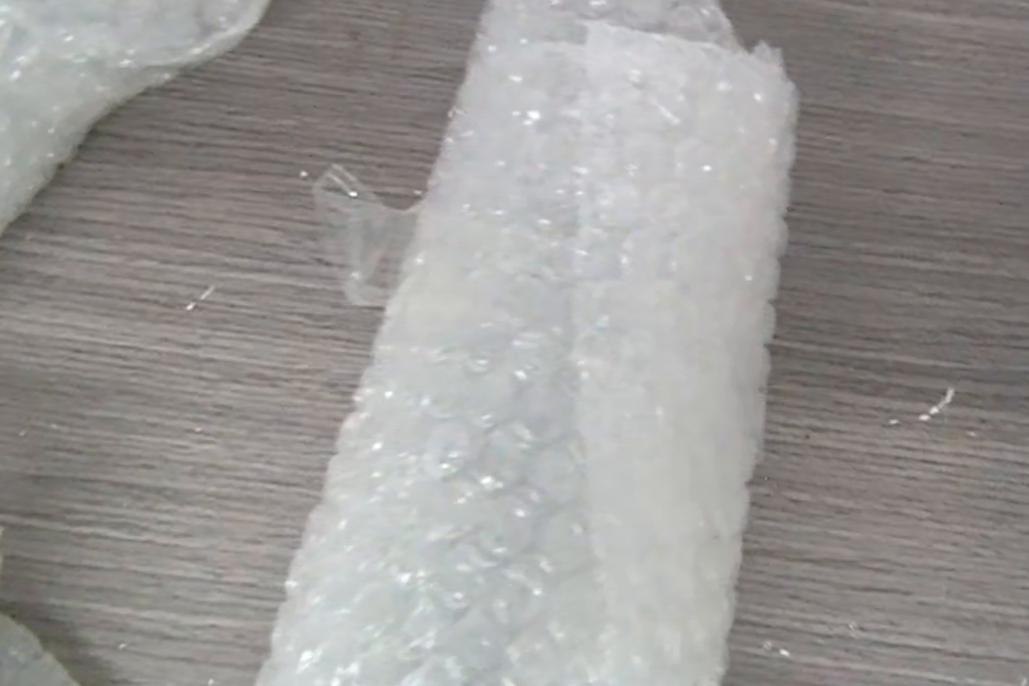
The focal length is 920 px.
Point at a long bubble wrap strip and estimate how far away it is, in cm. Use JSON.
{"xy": [492, 670], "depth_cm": 15.0}
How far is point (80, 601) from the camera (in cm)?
23.3
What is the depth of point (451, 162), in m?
0.20
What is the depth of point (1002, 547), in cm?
23.3
